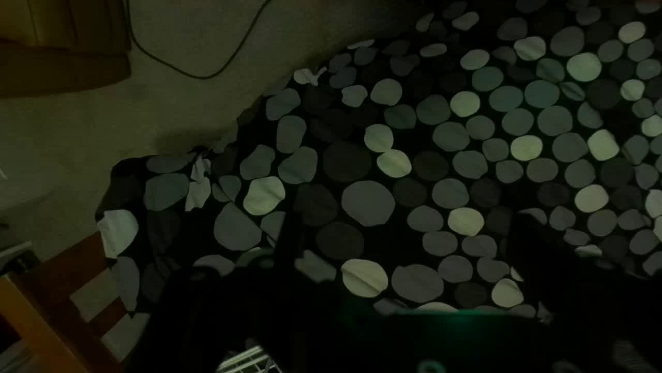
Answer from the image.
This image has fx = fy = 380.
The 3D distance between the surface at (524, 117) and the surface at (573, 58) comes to 4.1 inches.
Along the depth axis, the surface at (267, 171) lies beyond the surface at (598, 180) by 4.9 inches.
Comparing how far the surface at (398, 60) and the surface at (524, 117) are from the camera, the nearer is the surface at (524, 117).
